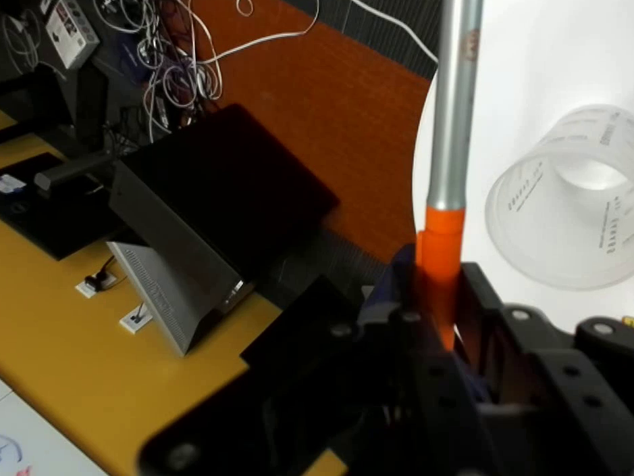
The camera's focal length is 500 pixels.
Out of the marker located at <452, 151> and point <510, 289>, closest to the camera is the marker located at <452, 151>.
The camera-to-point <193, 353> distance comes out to 1.74m.
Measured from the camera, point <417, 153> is 0.43m away.
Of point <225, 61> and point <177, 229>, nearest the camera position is point <177, 229>.
